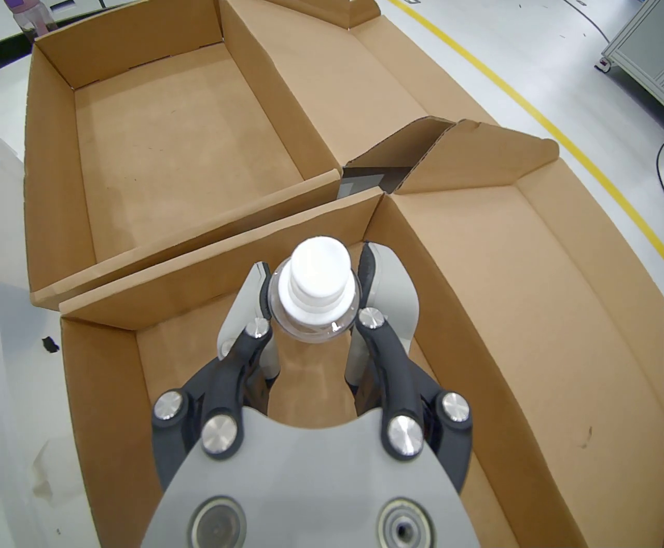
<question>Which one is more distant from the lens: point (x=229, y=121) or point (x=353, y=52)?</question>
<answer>point (x=353, y=52)</answer>
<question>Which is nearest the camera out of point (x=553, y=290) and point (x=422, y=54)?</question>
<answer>point (x=553, y=290)</answer>
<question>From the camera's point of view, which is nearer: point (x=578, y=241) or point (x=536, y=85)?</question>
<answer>point (x=578, y=241)</answer>
